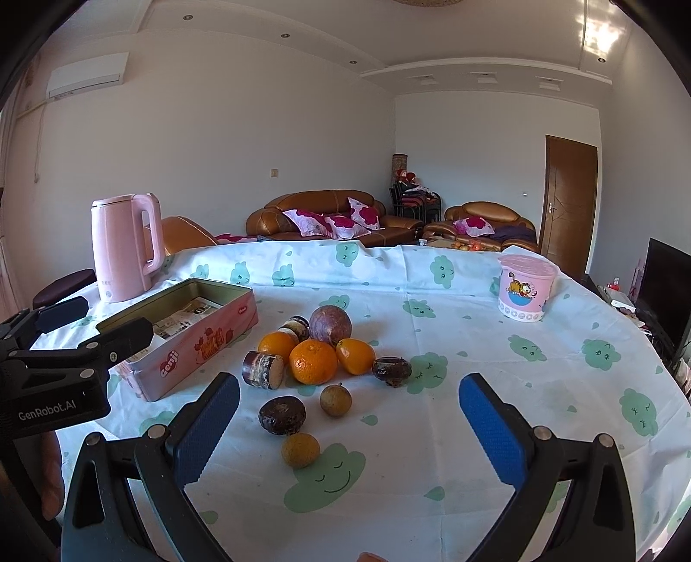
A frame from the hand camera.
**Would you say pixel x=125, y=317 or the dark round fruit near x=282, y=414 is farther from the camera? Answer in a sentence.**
Of the two, pixel x=125, y=317 and the dark round fruit near x=282, y=414, the farther is pixel x=125, y=317.

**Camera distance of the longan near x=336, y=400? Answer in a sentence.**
Along the camera's viewing axis, the longan near x=336, y=400 is 199 mm out.

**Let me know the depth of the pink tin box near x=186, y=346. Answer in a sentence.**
The pink tin box near x=186, y=346 lies at roughly 236 mm from the camera.

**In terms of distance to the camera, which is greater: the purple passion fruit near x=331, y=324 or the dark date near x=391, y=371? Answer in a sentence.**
Measured from the camera, the farther of the purple passion fruit near x=331, y=324 and the dark date near x=391, y=371 is the purple passion fruit.

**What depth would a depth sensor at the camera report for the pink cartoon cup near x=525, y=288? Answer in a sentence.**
Along the camera's viewing axis, the pink cartoon cup near x=525, y=288 is 324 mm out.

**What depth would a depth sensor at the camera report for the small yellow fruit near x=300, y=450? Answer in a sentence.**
The distance between the lens and the small yellow fruit near x=300, y=450 is 154 mm.

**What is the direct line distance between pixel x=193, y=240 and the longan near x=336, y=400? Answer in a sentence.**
The Euclidean distance from pixel x=193, y=240 to the longan near x=336, y=400 measures 1218 mm.

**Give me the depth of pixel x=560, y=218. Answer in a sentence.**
By my estimate, pixel x=560, y=218 is 2877 mm from the camera.

